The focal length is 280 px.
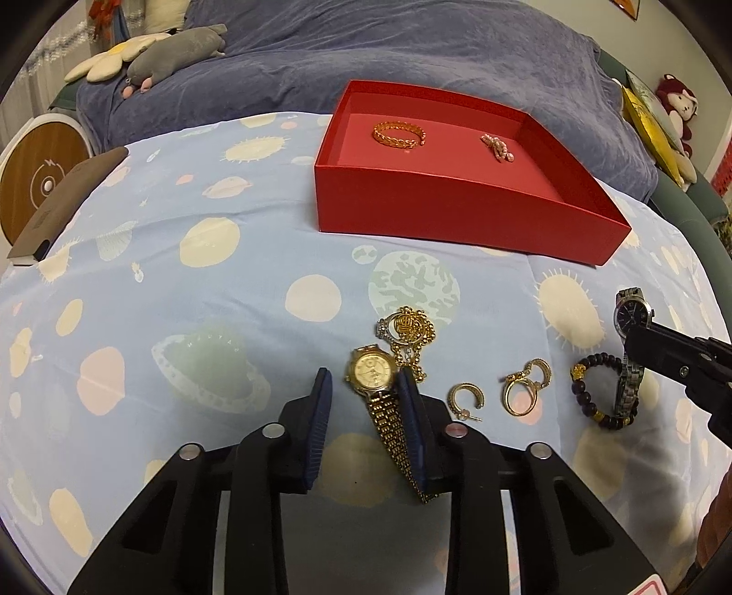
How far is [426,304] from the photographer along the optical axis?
153 mm

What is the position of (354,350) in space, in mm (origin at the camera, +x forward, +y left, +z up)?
(135, 6, -20)

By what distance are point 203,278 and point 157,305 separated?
0.035m

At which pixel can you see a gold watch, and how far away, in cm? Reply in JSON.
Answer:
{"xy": [371, 372], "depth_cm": 12.5}

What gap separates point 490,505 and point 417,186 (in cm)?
14.7

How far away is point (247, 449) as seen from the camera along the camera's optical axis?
0.070 meters

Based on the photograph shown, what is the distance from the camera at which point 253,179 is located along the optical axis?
0.673 ft

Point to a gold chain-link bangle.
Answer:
(398, 134)

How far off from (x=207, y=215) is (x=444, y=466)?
0.210m

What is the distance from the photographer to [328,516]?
0.093 meters

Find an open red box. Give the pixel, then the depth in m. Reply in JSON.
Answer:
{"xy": [458, 211], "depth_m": 0.157}

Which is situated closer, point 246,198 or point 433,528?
point 433,528

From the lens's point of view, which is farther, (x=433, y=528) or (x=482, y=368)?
(x=482, y=368)

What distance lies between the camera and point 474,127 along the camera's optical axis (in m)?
0.304

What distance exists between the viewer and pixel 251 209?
0.183 metres

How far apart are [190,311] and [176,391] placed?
0.047m

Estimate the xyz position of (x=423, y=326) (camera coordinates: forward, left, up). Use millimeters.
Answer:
(145, -29, -10)

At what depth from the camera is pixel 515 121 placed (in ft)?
0.930

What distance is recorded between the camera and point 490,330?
0.485 ft

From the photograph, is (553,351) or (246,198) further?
(246,198)
